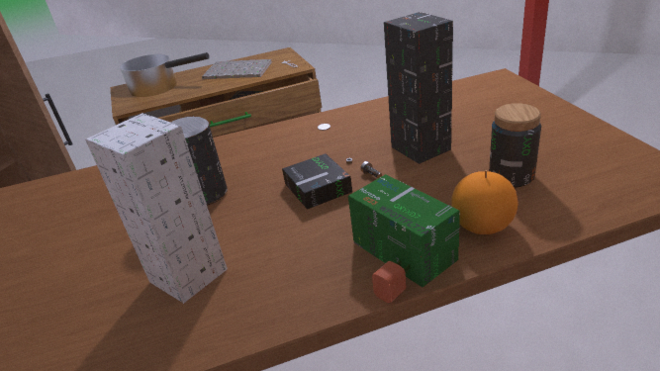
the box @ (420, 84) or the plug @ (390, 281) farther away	The box.
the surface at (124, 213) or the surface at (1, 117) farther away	The surface at (1, 117).
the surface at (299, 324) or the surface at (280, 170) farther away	The surface at (280, 170).
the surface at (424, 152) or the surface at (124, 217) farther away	The surface at (424, 152).
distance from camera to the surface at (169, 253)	58 centimetres.
